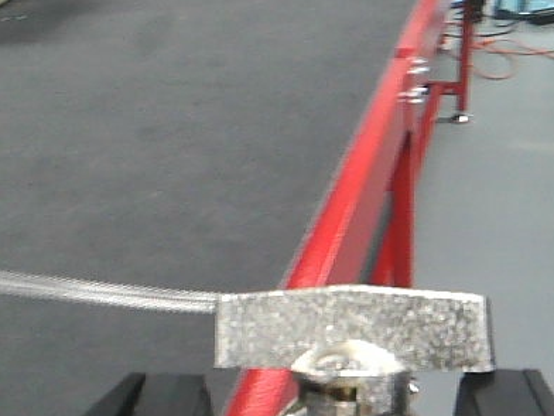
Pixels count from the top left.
[request] Find the depth of the spot at (96,273). In mm, please. Reply in plain English.
[reply] The photo places the spot at (96,273) at a depth of 723 mm.
[request] What's the distance to the spot at (190,340) from the camera position (mm)? Reply in plain English.
[reply] Seen from the camera, the spot at (190,340) lies at a depth of 623 mm.
[request] Who's closer to the camera, the spot at (79,253) or the spot at (205,313)? Reply in plain English.
[reply] The spot at (79,253) and the spot at (205,313) differ in depth, and the closer of them is the spot at (205,313).
[request] Relative to the spot at (23,222), how far back does the spot at (10,26) sit (mm)? Reply in plain English.
[reply] Along the optical axis, the spot at (10,26) lies beyond the spot at (23,222) by 688 mm.
[request] how far away is the spot at (85,149) from the camera in this shot
In mm, please. Reply in plain English.
[reply] The camera sees the spot at (85,149) at a depth of 968 mm.
[request] In three-dimensional space, how far apart are the spot at (10,26) and the spot at (85,149) (mm)? Reply in plain English.
[reply] Measured in 3D, the distance from the spot at (10,26) to the spot at (85,149) is 686 mm.
